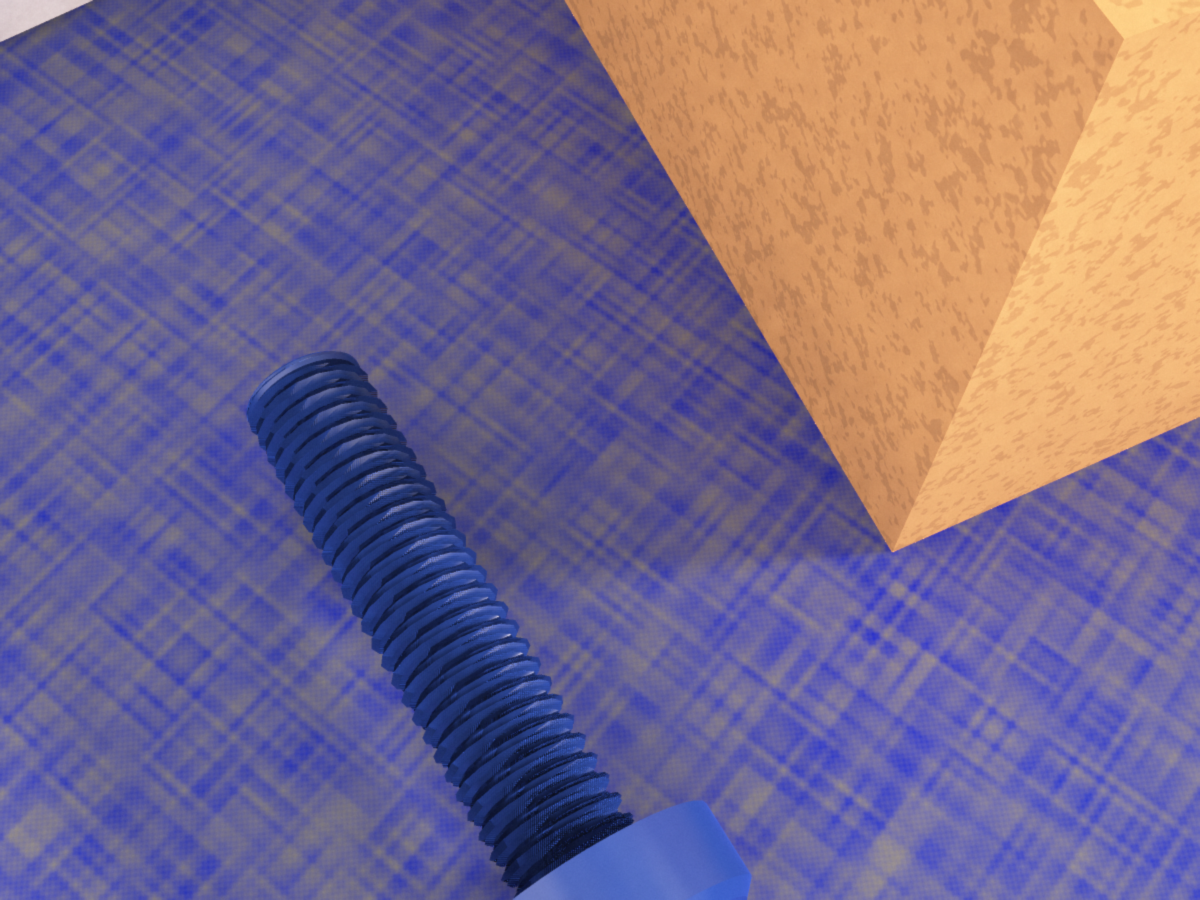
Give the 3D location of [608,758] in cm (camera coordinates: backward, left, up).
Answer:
(-23.2, -0.1, -4.7)

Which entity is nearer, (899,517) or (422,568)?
(422,568)

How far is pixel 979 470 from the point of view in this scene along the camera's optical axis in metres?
0.23

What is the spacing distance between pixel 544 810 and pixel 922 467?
2.90 inches

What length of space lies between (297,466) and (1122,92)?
0.13 m

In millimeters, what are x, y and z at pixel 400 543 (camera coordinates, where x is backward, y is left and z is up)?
(-218, 28, -13)

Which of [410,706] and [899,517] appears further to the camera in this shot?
[899,517]

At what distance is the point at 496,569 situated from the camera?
24.6 cm

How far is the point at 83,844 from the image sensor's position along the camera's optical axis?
225 millimetres

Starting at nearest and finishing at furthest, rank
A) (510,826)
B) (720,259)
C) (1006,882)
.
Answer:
(510,826)
(1006,882)
(720,259)

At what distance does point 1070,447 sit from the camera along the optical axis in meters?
0.24

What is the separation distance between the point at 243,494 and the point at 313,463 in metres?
0.03

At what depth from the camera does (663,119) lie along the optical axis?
272 millimetres

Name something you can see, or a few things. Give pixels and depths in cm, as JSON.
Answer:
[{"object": "bolt", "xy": [469, 657], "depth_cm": 21.1}]

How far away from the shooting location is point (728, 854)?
19.7cm

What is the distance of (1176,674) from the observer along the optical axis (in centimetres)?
23.9

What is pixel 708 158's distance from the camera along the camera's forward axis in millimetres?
258

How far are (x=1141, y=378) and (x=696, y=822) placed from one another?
0.312 ft
